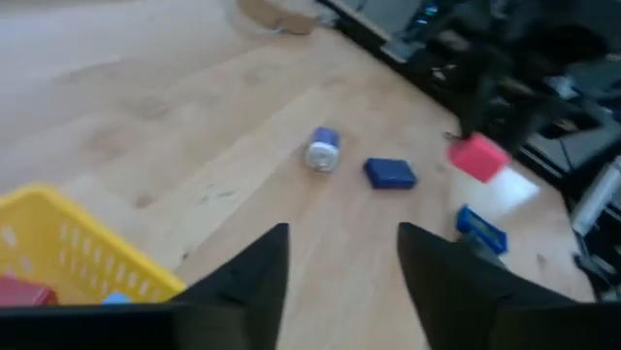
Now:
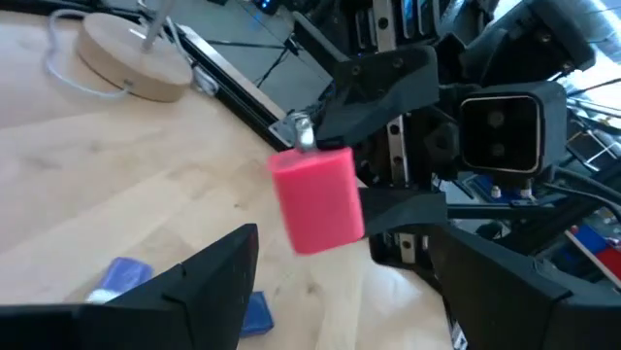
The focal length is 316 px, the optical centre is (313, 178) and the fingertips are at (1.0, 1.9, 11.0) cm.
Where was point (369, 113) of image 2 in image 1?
out of view
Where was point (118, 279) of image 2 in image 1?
[323, 137]
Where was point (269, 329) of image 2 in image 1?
[413, 184]
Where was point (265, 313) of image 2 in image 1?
[410, 173]
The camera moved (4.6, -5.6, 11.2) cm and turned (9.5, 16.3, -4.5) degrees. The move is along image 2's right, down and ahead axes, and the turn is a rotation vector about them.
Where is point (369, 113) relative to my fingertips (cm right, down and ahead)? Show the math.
Match in image 1: out of view, so can't triangulate
Estimated depth ≈ 14.3 cm
Right of the camera = (x - centre x) × depth / focal length = (369 - 313) × 14.3 / 316 = 2.5 cm
Down from the camera = (y - centre y) × depth / focal length = (113 - 178) × 14.3 / 316 = -2.9 cm
Offset = (right, down, depth) - fingertips = (2.5, -2.9, 14.3) - (1.0, 1.9, 11.0) = (1.5, -4.8, 3.3) cm
Between the fingers? no
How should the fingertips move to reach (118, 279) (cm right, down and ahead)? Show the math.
Match in image 1: (323, 137)
Lens distortion: small
With the camera's turn undone = (323, 137) rotated by (-9.5, -16.3, 4.5) degrees = (233, 187)
Disparity in x = 233 - 118 = 115 px
Pixels from centre = 233 - 313 = -80 px
Depth = (focal length × move right - pixels from centre × move ahead) / disparity = (316 × 4.6 - (-80) × 11.2) / 115 = (1453.6 - (-896)) / 115 = 2349.6 / 115 = 20.4 cm
Right of the camera = (x - centre x) × depth / focal length = (118 - 313) × 20.4 / 316 = -12.6 cm
Down from the camera = (y - centre y) × depth / focal length = (279 - 178) × 20.4 / 316 = 6.5 cm
Offset = (right, down, depth) - fingertips = (-12.6, 6.5, 20.4) - (1.0, 1.9, 11.0) = (-13.6, 4.6, 9.4) cm
Between the fingers? no
